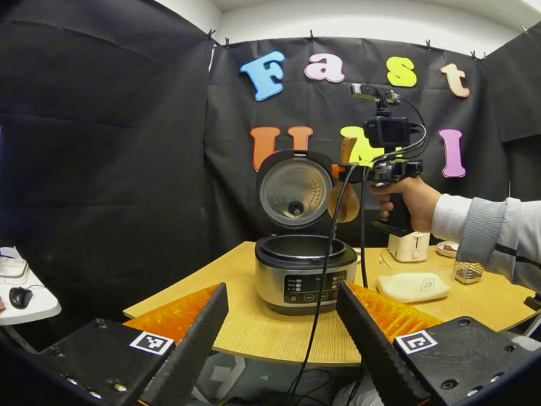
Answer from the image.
lens-to-rice cooker at pixel <305, 274> distance: 405 millimeters
lens-to-spot at <194, 271> distance: 1120 millimeters
lens-to-spot at <224, 209> distance: 1213 millimeters
lens-to-spot at <478, 181> distance: 891 millimeters
lens-to-spot at <185, 87> distance: 1001 millimeters
lens-to-spot at <471, 160> distance: 897 millimeters
farther one between the spot at <225, 72> and the spot at <313, 205>: the spot at <225, 72>
the spot at <478, 181> distance from the spot at <224, 209>: 1432 millimeters
